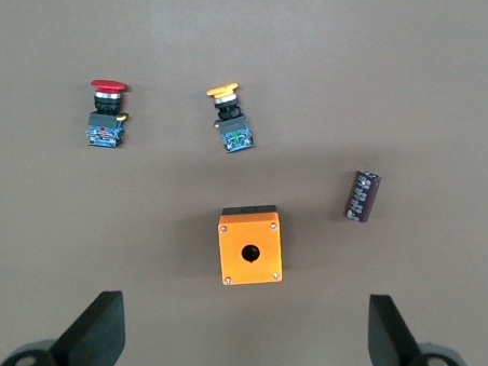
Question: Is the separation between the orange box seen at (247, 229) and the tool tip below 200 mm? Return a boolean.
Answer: False

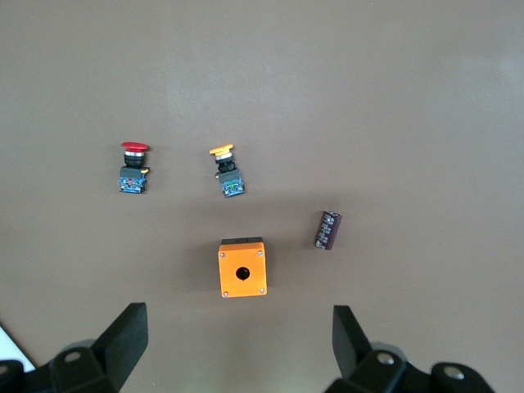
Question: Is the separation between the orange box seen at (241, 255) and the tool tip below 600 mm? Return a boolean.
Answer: True

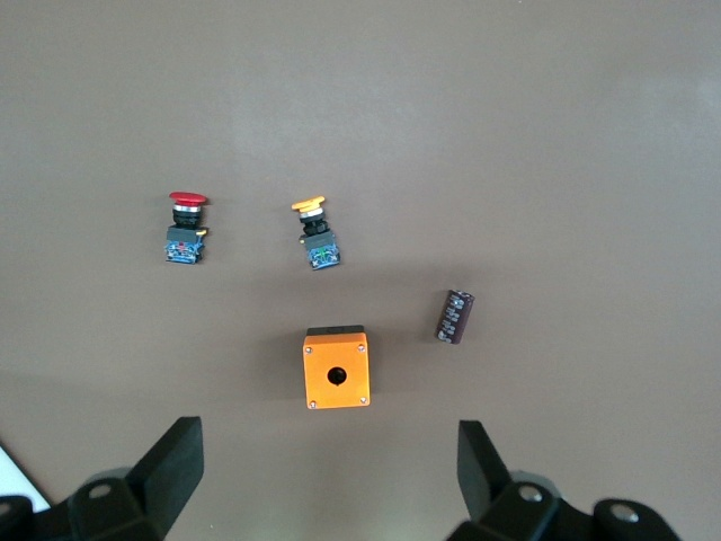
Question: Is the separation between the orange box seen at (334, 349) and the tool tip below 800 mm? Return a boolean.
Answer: True

